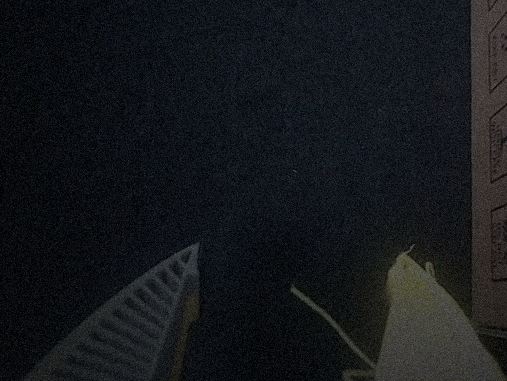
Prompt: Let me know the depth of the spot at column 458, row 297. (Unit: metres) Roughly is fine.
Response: 0.15 m

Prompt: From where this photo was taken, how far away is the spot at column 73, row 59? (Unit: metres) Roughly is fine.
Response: 0.18 m

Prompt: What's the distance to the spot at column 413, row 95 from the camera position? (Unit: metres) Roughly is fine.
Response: 0.17 m

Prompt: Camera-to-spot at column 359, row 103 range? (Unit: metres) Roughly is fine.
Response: 0.17 m

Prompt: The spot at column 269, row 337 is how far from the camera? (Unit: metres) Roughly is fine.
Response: 0.15 m

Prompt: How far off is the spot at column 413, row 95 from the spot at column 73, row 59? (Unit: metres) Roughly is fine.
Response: 0.13 m

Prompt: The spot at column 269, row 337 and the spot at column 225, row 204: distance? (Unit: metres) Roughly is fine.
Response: 0.05 m

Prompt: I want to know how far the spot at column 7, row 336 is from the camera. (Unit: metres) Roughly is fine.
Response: 0.15 m

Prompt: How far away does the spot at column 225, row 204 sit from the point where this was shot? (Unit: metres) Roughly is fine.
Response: 0.16 m

